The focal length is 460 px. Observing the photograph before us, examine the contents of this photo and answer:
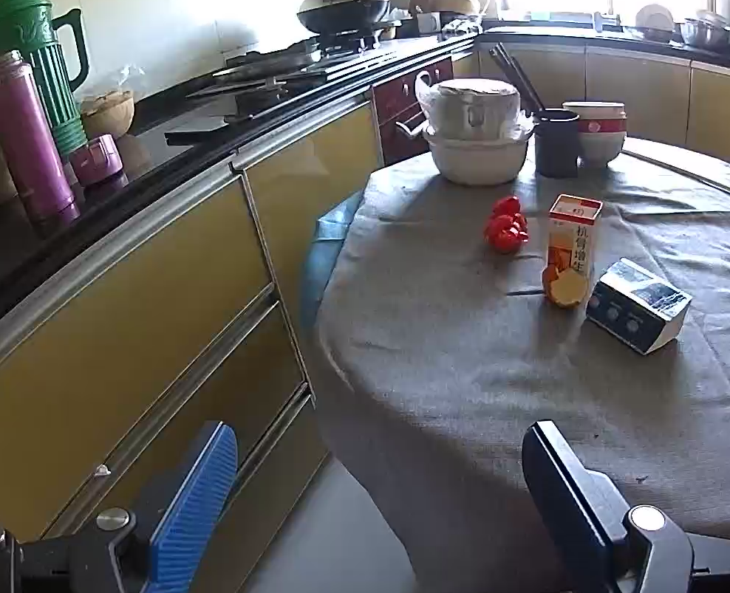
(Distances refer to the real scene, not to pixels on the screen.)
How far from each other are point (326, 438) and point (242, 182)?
0.385 metres

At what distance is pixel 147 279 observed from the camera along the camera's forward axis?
1.630 ft

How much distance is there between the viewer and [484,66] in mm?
1590

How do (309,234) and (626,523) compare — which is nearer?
(626,523)

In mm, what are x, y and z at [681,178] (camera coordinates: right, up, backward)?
(555, 213, -640)

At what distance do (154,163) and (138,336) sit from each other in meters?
0.210

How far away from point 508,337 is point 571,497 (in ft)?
1.108

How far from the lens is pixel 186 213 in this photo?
535mm

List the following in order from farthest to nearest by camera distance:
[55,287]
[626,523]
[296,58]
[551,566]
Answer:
1. [296,58]
2. [55,287]
3. [551,566]
4. [626,523]

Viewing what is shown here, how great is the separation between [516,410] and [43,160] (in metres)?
0.532

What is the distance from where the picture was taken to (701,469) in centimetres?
25.0

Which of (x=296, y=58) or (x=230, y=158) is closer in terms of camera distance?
(x=230, y=158)

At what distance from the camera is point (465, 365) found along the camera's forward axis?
38.6cm

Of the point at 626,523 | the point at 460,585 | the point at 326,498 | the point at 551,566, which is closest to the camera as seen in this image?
the point at 626,523

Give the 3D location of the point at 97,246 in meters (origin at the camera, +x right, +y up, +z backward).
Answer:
(-0.287, 0.055, -0.426)

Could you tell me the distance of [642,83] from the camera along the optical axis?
4.379ft

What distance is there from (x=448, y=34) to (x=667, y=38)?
0.920 meters

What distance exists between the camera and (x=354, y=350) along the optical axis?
0.421 meters

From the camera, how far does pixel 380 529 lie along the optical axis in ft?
2.795

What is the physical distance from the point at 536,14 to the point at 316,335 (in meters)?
2.174

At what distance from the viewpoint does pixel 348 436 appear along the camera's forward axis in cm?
38.1

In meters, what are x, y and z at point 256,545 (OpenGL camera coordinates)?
(-0.215, -0.483, -0.773)

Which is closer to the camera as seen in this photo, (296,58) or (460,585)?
(460,585)
